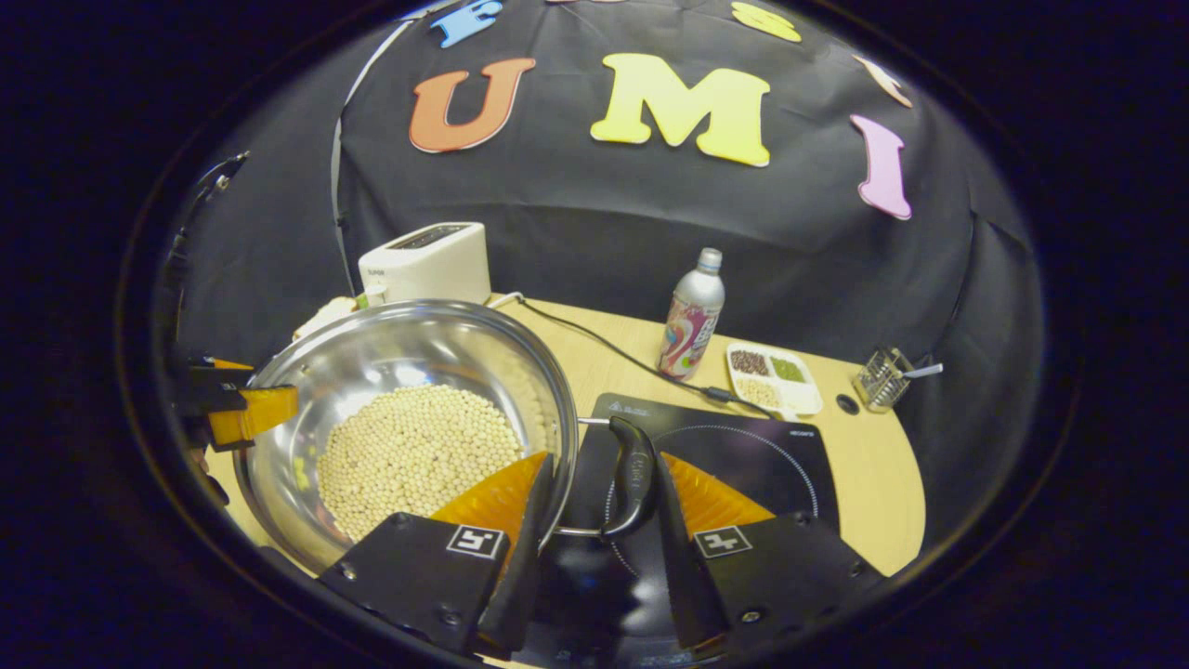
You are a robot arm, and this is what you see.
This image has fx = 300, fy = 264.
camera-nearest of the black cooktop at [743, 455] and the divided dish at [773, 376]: The black cooktop
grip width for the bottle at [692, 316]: 6.4 cm
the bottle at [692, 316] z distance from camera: 35.7 cm
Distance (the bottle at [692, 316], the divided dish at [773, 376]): 19.4 cm
